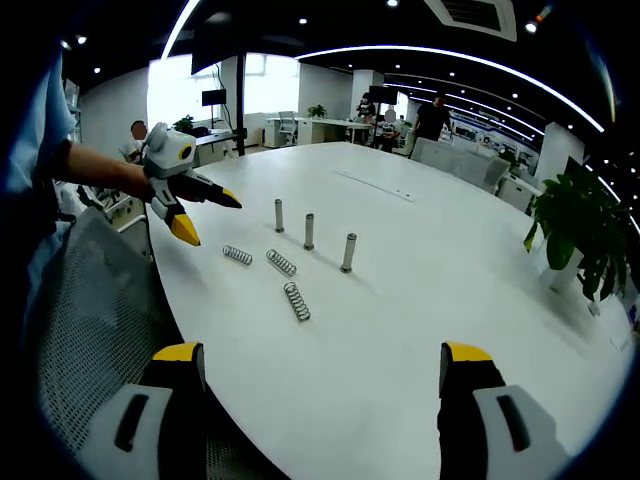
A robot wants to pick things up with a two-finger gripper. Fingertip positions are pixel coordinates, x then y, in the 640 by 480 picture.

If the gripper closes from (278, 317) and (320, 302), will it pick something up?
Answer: Yes

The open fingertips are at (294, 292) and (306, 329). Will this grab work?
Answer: No

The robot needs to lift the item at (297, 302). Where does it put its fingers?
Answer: [[281, 306], [309, 296]]

